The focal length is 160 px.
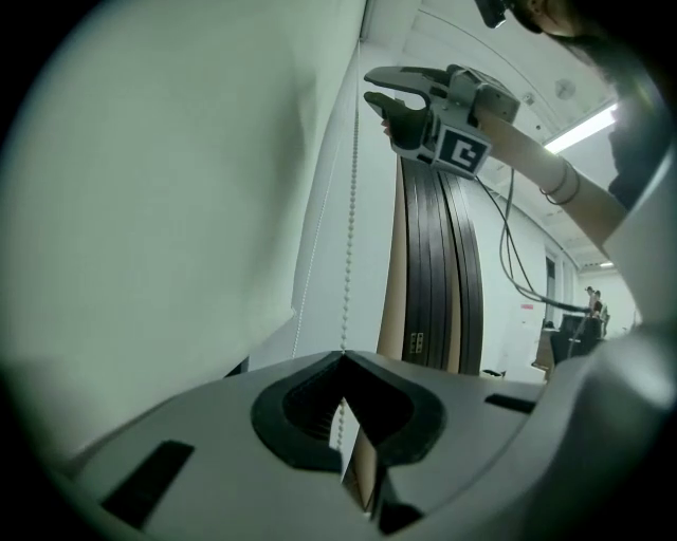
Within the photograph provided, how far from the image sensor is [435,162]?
148 millimetres

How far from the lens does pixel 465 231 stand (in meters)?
0.548

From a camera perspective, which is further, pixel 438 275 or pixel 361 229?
pixel 438 275

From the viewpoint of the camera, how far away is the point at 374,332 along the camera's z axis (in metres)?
0.300

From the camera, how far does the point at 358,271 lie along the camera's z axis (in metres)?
0.305

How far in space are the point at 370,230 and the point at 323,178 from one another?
0.504 feet

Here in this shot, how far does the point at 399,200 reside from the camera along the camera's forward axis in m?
0.406

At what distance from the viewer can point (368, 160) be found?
0.332 m

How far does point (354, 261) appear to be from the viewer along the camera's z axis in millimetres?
305

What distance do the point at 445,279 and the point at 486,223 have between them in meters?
2.233

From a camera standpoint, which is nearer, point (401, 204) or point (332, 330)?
point (332, 330)

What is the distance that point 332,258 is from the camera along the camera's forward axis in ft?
0.983

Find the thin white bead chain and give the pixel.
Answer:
[350,218]

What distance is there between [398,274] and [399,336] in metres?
0.156

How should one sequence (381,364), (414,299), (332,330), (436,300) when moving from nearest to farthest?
(381,364), (332,330), (414,299), (436,300)

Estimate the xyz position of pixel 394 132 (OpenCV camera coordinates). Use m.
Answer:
(0.068, -0.178, 0.160)

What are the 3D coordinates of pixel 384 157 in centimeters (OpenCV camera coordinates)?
(10.9, -28.2, 33.8)

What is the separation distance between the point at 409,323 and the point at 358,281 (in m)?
0.195
